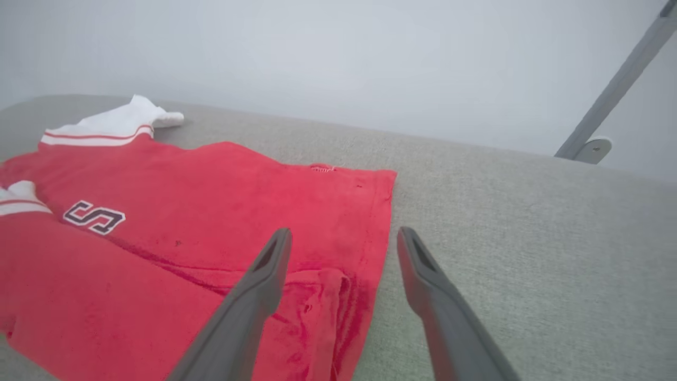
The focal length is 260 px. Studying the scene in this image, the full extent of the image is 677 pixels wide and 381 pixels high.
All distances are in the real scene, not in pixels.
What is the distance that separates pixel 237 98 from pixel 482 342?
0.570m

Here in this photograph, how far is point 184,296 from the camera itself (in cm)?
16.8

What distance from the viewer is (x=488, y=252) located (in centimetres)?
21.0

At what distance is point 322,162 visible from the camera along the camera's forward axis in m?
0.289

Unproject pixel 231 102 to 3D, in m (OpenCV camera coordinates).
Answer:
(-0.220, -0.177, 0.542)

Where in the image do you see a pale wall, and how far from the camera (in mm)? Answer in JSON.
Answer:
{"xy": [338, 53], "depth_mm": 414}

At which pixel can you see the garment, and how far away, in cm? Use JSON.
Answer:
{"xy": [211, 211], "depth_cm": 23.4}

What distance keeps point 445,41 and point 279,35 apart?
0.826 ft

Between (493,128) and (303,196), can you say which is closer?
(303,196)

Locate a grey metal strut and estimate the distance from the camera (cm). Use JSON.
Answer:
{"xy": [619, 85], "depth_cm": 35.9}

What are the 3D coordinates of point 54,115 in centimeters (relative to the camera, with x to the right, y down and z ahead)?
(-48.1, -12.3, 42.4)

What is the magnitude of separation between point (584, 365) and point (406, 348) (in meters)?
0.113

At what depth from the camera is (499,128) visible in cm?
44.0

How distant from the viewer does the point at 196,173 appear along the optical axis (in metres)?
0.264

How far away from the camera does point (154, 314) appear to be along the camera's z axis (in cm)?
15.9

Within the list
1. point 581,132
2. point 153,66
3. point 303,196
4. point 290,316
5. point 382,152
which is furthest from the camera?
point 153,66

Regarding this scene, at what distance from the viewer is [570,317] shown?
0.176 metres

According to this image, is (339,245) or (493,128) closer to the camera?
(339,245)

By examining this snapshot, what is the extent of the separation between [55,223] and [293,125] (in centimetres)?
24.9

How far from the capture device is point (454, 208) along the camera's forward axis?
0.241m
